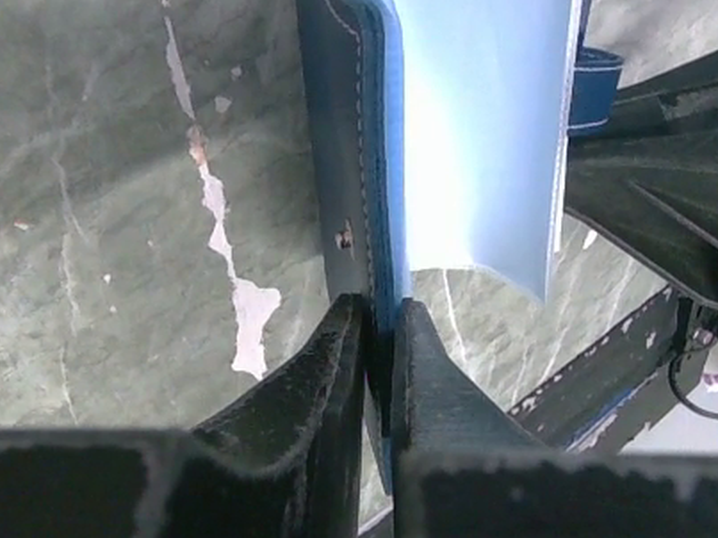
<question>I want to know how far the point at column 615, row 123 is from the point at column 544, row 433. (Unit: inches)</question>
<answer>8.5 in</answer>
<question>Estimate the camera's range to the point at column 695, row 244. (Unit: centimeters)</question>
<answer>21.4 cm</answer>
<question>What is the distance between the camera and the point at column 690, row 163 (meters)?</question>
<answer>0.180 m</answer>
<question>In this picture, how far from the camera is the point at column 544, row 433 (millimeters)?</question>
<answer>372 mm</answer>
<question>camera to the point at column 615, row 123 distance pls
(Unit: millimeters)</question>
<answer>204 mm</answer>
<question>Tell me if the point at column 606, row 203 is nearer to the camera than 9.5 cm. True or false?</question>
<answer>false</answer>
